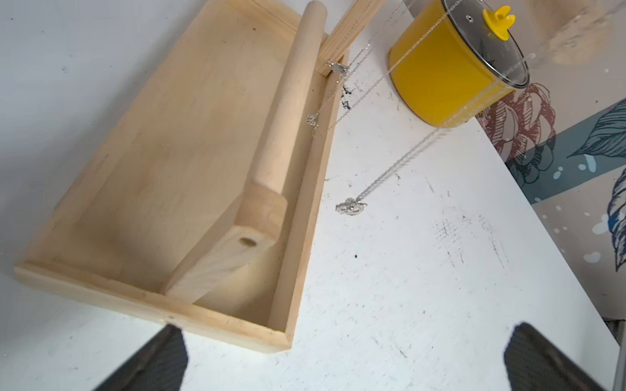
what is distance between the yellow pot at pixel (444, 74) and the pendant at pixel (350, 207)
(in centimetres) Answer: 20.7
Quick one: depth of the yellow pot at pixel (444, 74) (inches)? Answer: 15.6
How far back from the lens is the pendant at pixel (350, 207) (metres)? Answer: 0.342
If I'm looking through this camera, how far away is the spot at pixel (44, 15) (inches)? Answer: 10.4
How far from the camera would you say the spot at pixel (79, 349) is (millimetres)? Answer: 211
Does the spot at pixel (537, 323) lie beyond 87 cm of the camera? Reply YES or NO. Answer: NO
